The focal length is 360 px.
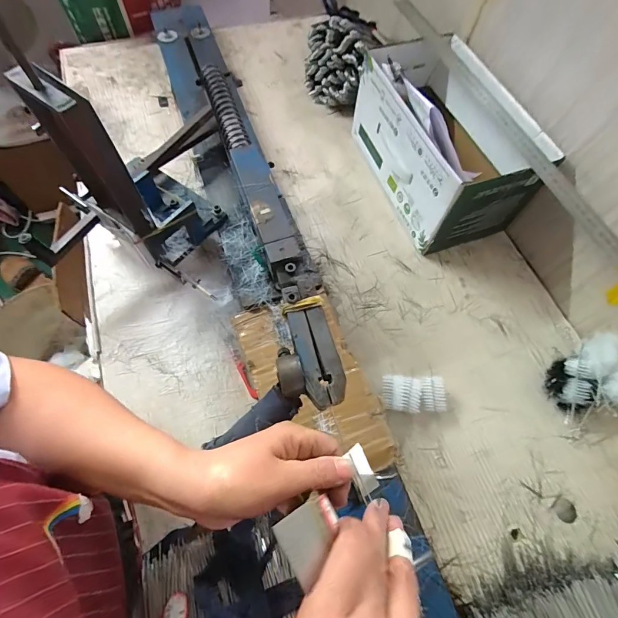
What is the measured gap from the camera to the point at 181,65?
0.67 metres

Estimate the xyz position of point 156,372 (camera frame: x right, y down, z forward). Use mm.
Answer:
(-187, 78, 442)

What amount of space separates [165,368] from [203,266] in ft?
0.50

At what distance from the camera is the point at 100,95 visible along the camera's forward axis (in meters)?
0.66

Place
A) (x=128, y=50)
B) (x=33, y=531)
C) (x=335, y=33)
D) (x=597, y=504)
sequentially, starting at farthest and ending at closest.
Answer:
(x=128, y=50) > (x=335, y=33) > (x=597, y=504) > (x=33, y=531)

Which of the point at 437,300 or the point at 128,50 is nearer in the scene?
the point at 437,300

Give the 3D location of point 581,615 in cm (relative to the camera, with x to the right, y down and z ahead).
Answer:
(22.7, 25.5, 29.9)

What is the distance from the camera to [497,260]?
531mm

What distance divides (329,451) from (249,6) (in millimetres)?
1213

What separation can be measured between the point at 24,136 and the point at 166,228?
107.0 cm

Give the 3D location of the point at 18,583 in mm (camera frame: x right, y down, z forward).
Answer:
(-149, 140, 184)

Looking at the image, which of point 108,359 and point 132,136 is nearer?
point 108,359

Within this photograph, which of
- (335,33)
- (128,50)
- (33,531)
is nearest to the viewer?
(33,531)

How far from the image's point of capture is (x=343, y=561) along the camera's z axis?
0.20 metres

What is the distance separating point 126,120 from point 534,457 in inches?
31.12

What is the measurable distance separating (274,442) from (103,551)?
0.15 m

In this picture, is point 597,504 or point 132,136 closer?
point 597,504

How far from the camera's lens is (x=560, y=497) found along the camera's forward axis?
40.1 cm

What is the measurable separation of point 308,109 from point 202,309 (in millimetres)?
439

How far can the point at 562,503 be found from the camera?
0.40 m

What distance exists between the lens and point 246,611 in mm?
293

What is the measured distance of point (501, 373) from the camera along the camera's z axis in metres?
0.46

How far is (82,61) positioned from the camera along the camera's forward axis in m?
0.70
